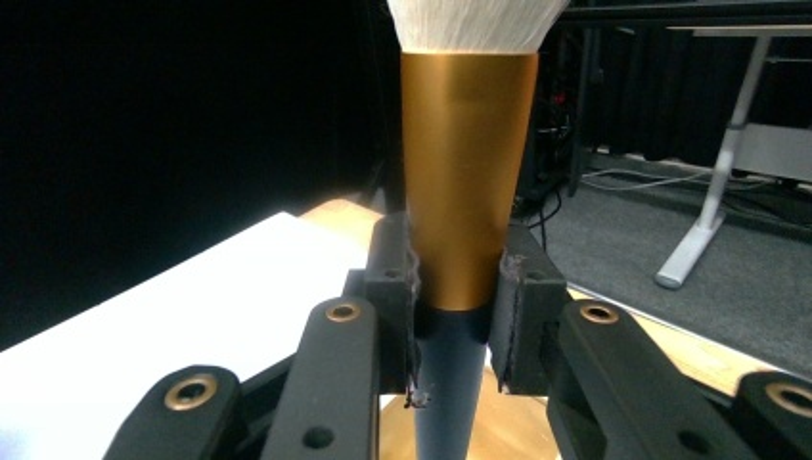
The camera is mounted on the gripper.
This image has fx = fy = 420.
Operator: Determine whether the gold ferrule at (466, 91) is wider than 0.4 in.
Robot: Yes
